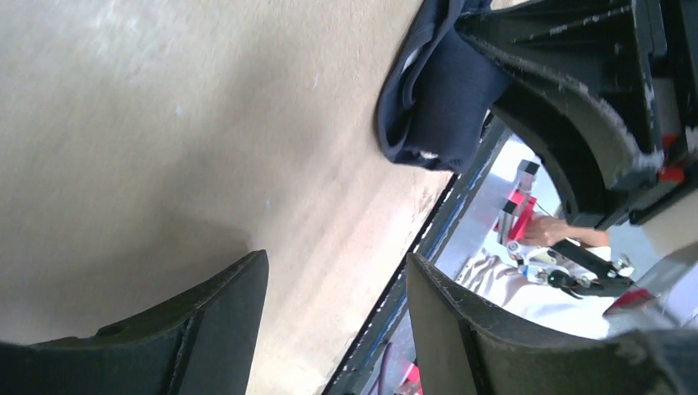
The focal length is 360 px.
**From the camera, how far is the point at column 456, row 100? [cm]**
17.7

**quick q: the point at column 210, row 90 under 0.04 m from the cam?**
nope

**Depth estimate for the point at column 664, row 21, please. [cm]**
15.1

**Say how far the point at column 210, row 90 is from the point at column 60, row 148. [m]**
0.039

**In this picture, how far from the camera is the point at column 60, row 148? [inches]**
3.1

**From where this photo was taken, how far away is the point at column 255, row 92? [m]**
0.116

